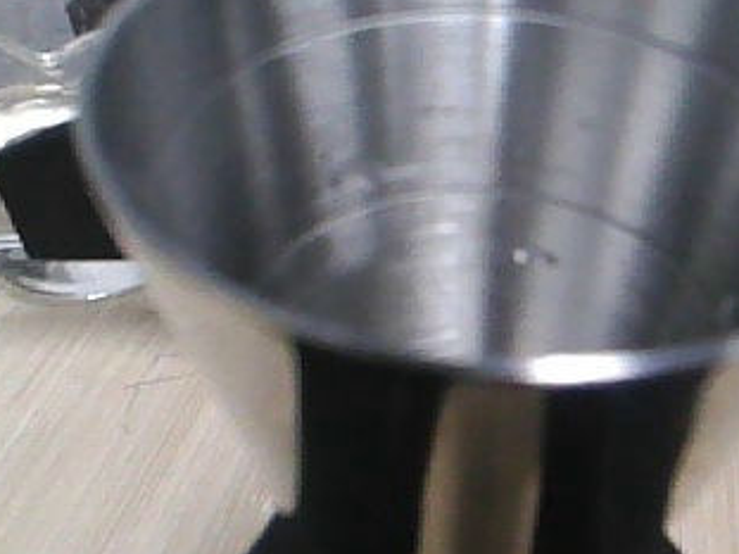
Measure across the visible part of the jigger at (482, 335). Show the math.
True span: about 3.6 cm
Edge pixels: (83, 161), (721, 439)
Apparent span = sqrt((721 - 83)^2 + (439 - 161)^2) = 696 px
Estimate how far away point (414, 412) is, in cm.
5.2
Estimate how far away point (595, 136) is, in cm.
8.9
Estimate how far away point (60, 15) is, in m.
0.230
